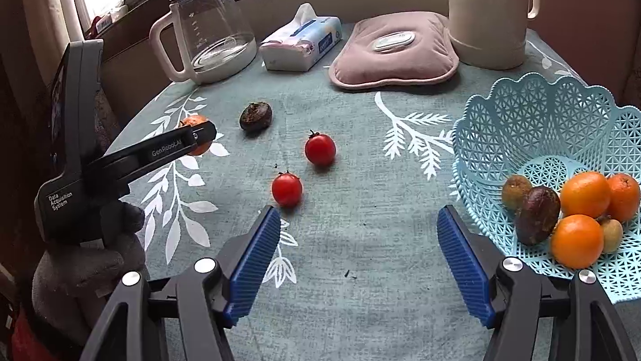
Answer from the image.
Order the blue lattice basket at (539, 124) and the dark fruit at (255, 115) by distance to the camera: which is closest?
The blue lattice basket.
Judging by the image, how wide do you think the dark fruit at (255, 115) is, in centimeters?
~4.5 cm.
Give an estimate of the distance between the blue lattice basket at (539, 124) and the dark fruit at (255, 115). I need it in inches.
~12.2 in.
